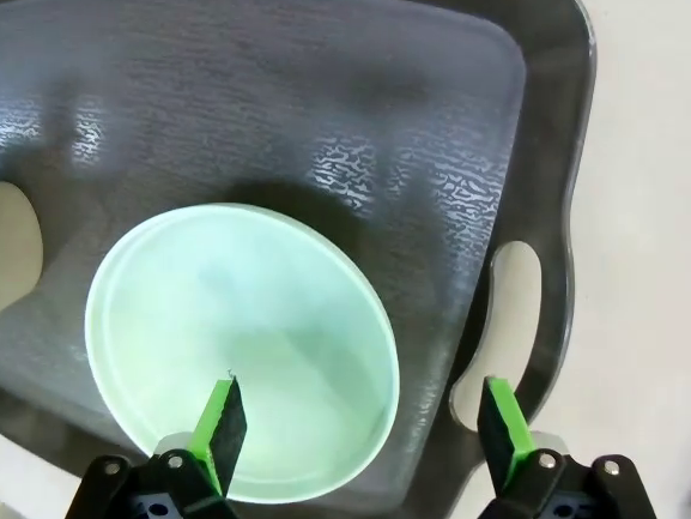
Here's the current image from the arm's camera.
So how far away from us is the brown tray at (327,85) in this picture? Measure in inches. Approximately 6 in.
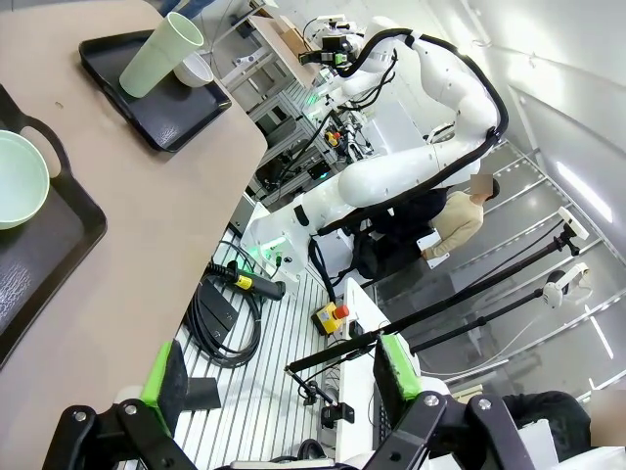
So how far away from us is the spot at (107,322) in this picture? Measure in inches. Approximately 14 in.
